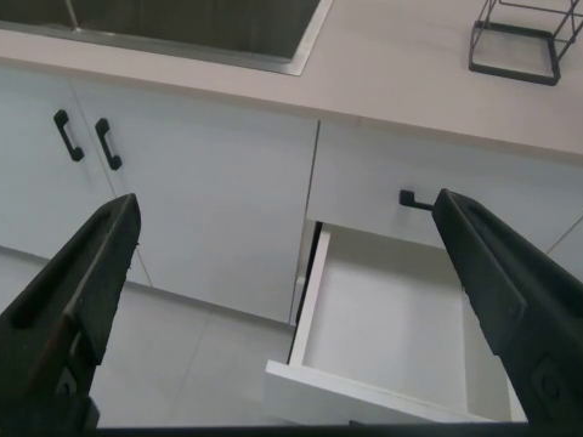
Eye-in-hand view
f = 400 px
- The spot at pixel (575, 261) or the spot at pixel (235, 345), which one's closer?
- The spot at pixel (575, 261)
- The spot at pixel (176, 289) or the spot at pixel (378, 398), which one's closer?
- The spot at pixel (378, 398)
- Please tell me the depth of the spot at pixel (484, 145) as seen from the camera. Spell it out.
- Five hundred eighteen millimetres
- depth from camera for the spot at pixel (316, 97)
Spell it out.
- Five hundred forty-one millimetres
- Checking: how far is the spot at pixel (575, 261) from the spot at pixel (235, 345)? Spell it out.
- Eight hundred thirty-one millimetres
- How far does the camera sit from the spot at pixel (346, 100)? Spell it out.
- Five hundred forty-four millimetres
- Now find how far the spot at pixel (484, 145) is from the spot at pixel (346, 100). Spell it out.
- One hundred eighty-two millimetres
